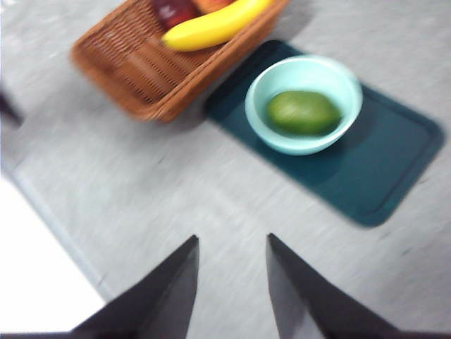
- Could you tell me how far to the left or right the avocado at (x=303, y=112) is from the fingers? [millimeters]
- right: 79 mm
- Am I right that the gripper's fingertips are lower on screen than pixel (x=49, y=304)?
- nope
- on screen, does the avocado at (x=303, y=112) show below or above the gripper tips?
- above
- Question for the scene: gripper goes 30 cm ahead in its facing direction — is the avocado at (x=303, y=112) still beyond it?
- nope
